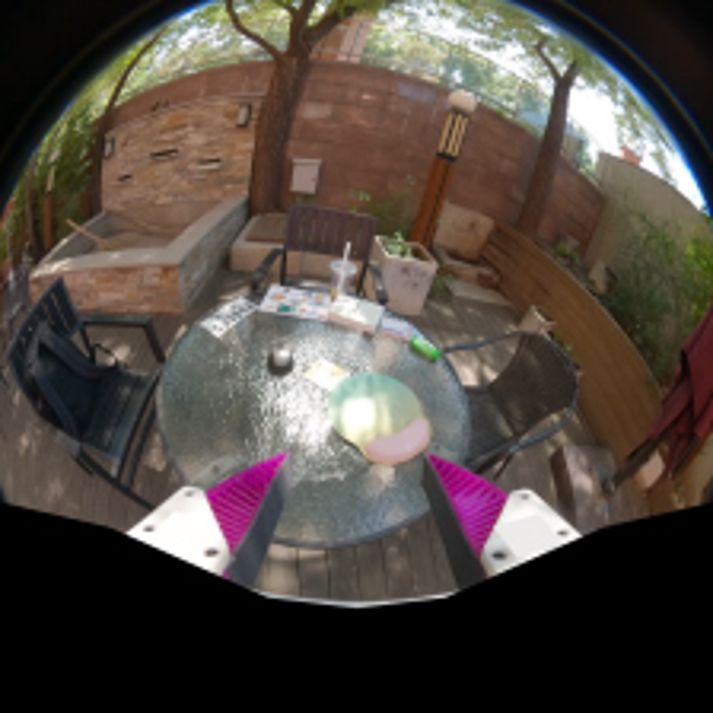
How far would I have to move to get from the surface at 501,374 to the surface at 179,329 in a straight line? 6.5 feet
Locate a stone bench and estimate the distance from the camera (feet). 160,256, 4.8 feet
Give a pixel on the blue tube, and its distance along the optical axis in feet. I can't answer that: there isn't a blue tube in the photo.
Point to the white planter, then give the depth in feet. 409,278, 6.8 feet
